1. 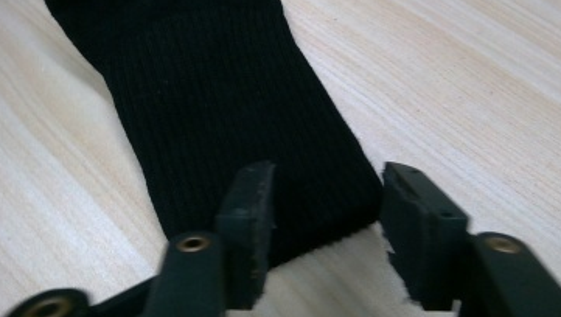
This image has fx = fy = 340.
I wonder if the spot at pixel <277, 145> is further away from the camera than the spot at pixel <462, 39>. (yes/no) no
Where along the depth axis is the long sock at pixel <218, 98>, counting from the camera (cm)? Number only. 11.5
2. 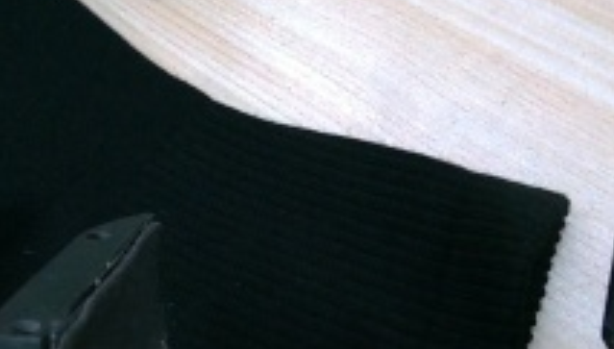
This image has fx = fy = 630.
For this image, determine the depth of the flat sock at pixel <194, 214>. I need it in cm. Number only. 15.6
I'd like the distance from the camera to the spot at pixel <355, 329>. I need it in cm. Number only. 13.4
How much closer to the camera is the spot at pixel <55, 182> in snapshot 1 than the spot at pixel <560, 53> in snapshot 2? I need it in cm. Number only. 3.7
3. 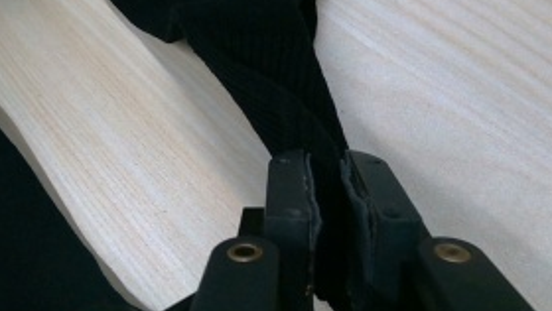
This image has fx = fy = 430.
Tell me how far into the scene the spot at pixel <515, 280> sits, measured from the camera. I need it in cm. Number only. 14.1
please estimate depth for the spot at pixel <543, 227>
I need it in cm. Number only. 14.4
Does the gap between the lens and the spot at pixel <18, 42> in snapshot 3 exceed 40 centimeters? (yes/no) no
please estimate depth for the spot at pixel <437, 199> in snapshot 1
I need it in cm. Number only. 7.3
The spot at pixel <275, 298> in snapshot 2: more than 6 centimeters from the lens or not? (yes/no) yes
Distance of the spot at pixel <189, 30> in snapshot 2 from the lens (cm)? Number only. 19.1
